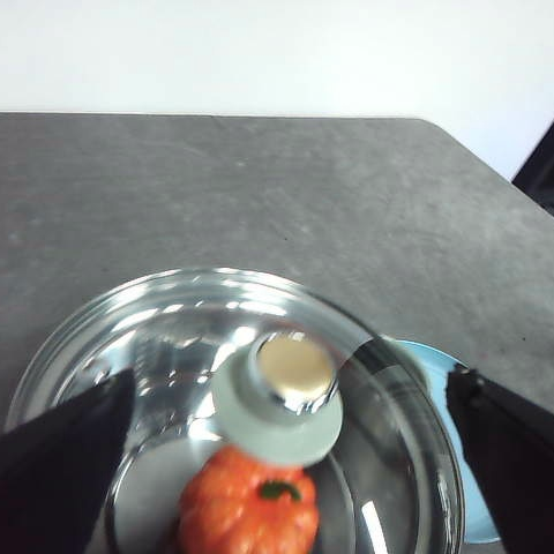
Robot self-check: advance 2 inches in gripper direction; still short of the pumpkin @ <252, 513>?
yes
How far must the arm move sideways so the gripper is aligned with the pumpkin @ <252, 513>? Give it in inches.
0.9 inches to the left
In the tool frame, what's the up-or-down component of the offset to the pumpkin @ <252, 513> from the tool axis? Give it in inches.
5.8 inches down
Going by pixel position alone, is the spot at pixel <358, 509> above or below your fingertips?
below
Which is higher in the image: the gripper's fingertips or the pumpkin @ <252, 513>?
the gripper's fingertips
